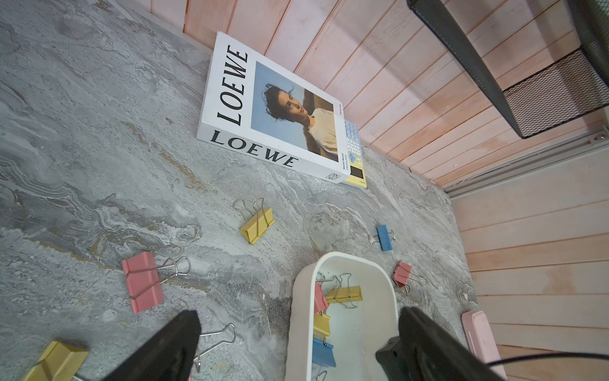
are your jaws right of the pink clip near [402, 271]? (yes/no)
no
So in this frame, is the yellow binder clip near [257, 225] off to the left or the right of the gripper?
left
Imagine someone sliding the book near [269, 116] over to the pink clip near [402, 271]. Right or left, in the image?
right
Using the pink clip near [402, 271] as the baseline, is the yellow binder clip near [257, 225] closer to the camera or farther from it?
closer
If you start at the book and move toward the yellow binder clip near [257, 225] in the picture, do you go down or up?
down
